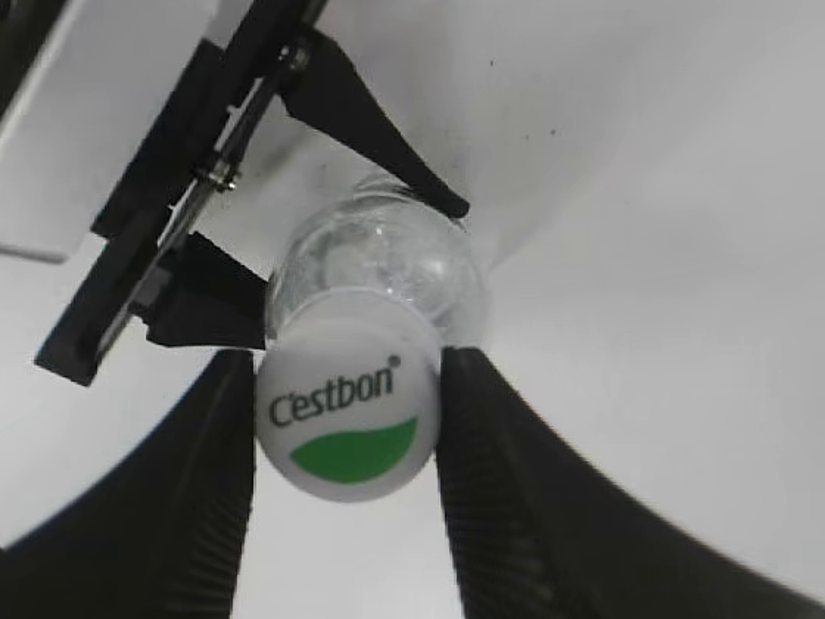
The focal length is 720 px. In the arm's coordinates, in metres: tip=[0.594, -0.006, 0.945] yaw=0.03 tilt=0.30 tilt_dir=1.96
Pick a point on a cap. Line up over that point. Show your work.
Cap: pixel (346, 417)
Spot straight below the gripper: (350, 404)
Offset right in the image ~ 0.001 m
Offset up in the image ~ 0.001 m
Image right, in the arm's axes = (cos(yaw), sin(yaw)) = (cos(0.03), sin(0.03)) = (1.000, 0.030)
Image up, in the arm's axes = (-sin(yaw), cos(yaw)) = (-0.030, 1.000)
Move = offset right * image right + offset up * image up = 0.001 * (1.000, 0.030) + 0.001 * (-0.030, 1.000) = (0.001, 0.001) m
New position = tip + move = (0.594, -0.006) + (0.001, 0.001) = (0.595, -0.005) m
Distance to move = sqrt(0.001**2 + 0.001**2) = 0.001 m
Lined up before moving (within 0.02 m)? 0.001 < 0.02, so yes
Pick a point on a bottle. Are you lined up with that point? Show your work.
Bottle: pixel (391, 258)
Spot straight below the gripper: (350, 404)
Offset right in the image ~ 0.007 m
Offset up in the image ~ 0.020 m
Image right, in the arm's axes = (cos(yaw), sin(yaw)) = (cos(0.03), sin(0.03)) = (1.000, 0.030)
Image up, in the arm's axes = (-sin(yaw), cos(yaw)) = (-0.030, 1.000)
Move = offset right * image right + offset up * image up = 0.007 * (1.000, 0.030) + 0.020 * (-0.030, 1.000) = (0.006, 0.020) m
New position = tip + move = (0.594, -0.006) + (0.006, 0.020) = (0.600, 0.014) m
Distance to move = sqrt(0.006**2 + 0.020**2) = 0.021 m
Lined up (within 0.02 m)? 0.021 >= 0.02, so no
